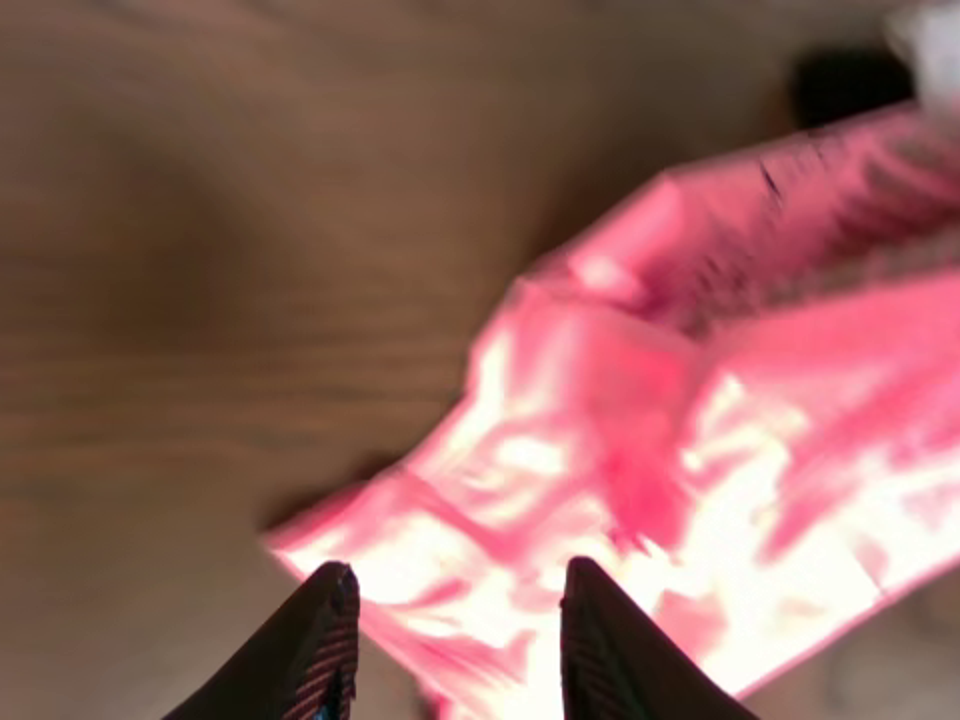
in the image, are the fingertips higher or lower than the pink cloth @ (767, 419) lower
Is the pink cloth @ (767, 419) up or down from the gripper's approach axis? down
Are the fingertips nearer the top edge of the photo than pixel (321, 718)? yes
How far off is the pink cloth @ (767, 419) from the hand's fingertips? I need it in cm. 19.7 centimetres
